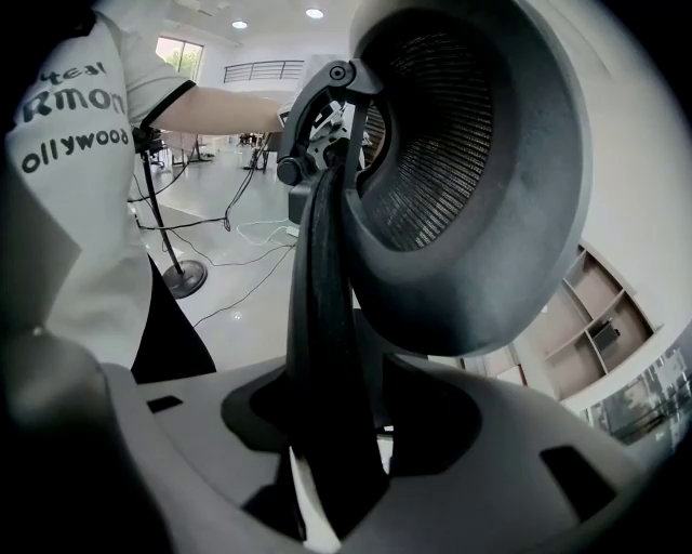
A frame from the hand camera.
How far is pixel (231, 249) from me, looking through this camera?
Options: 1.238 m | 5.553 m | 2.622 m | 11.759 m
1.238 m
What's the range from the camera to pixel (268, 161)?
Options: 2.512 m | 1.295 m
2.512 m
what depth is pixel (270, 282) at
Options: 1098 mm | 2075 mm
1098 mm
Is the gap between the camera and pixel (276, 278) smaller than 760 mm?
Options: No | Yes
No
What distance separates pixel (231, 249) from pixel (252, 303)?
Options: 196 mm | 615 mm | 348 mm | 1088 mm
615 mm
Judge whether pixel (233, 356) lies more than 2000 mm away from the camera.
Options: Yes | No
No
